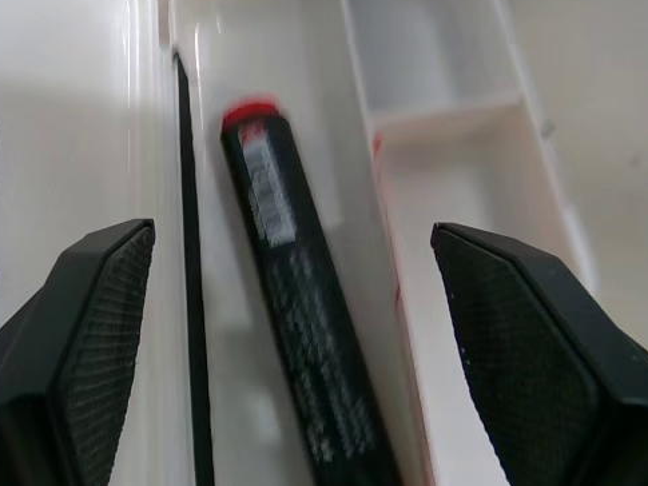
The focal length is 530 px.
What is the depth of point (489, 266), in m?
0.081
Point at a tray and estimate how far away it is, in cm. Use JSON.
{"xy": [446, 160], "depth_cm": 13.3}
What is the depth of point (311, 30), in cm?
15.2
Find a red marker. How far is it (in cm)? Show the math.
Location: (298, 314)
Edge pixels: (270, 323), (344, 301)
Apparent size = sqrt((344 - 270)**2 + (323 - 301)**2) = 77 px
Real size ~ 1.7 cm
Depth = focal length * real size / apparent size = 530 * 1.7 / 77 = 11.7 cm
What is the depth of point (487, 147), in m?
0.132
